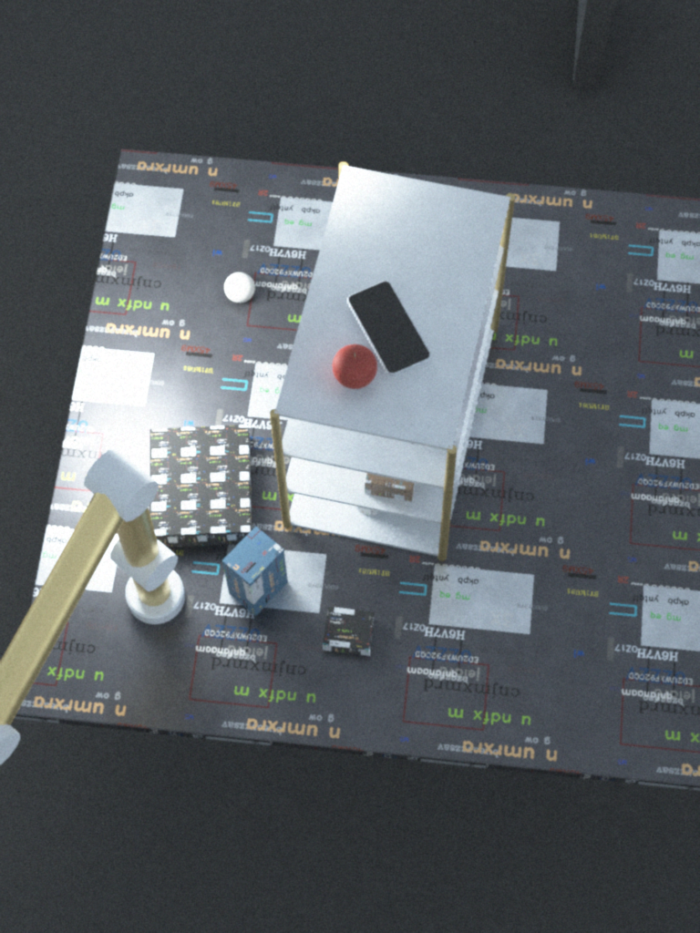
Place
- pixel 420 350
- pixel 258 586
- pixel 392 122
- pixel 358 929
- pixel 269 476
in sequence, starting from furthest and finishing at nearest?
pixel 392 122
pixel 358 929
pixel 269 476
pixel 258 586
pixel 420 350

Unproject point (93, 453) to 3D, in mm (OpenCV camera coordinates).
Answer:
(-465, -24, 3211)

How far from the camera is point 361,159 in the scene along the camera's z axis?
14.411ft

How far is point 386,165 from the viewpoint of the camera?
4385mm

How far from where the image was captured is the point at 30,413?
4.108m

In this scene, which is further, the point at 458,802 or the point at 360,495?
the point at 458,802

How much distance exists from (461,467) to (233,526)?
0.426m

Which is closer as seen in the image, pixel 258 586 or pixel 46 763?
pixel 258 586

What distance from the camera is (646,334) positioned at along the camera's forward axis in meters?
3.299

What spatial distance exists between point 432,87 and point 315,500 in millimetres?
1696

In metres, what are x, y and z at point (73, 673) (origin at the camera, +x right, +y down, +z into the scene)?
(-0.474, 0.356, 3.035)

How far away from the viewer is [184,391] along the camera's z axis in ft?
10.701

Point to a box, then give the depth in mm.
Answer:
[255,570], 2945 mm

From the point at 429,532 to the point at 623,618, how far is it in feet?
1.212

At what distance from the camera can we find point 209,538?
122.23 inches

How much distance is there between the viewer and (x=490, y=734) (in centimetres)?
298.1

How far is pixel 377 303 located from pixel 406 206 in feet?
0.638

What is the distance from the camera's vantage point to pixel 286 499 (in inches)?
119.42
